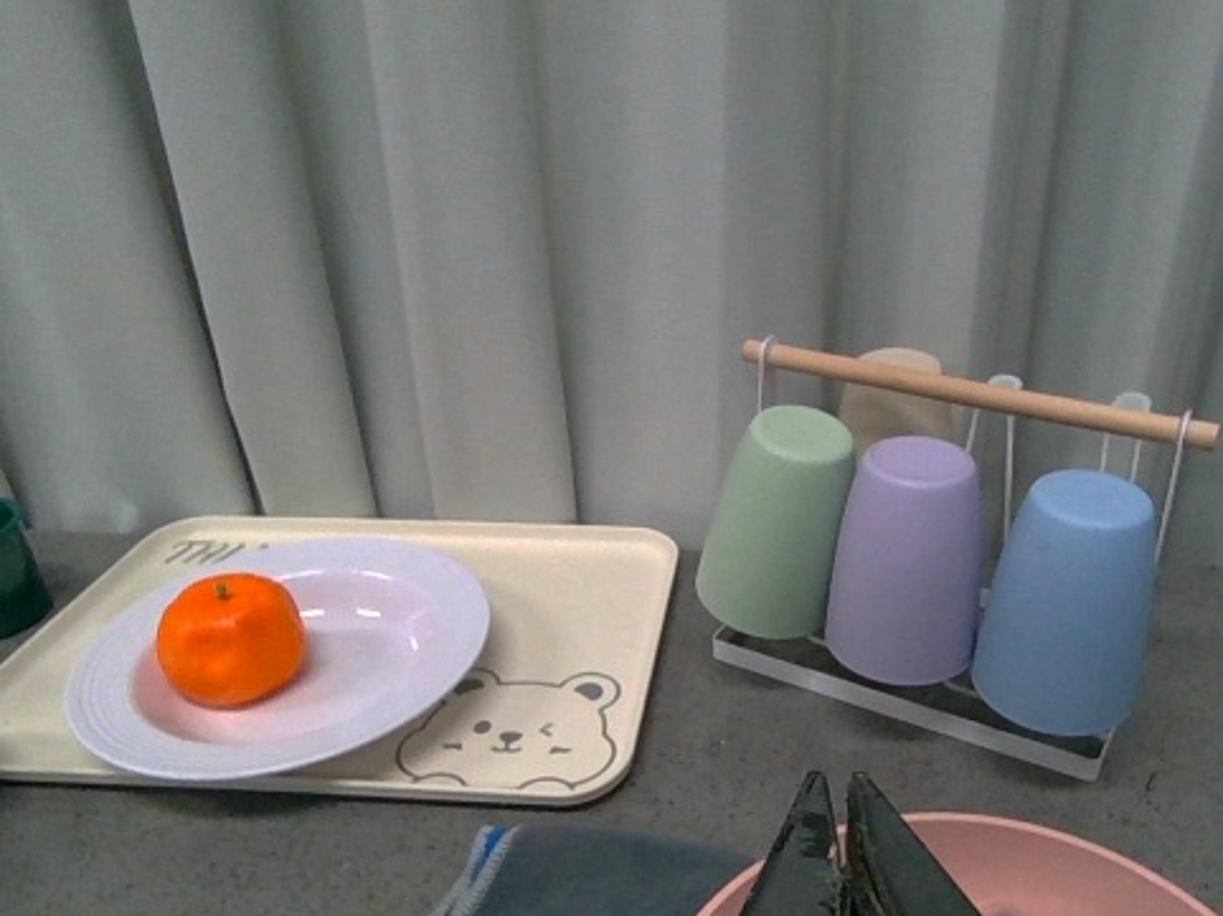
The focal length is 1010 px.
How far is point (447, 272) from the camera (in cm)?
61.1
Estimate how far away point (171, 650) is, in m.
0.54
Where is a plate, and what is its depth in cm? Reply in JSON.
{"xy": [397, 615], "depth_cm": 63.7}
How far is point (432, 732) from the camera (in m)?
0.55
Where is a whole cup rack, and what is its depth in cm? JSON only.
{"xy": [947, 709], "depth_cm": 54.8}
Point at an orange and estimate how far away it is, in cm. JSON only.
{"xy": [232, 640], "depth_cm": 54.0}
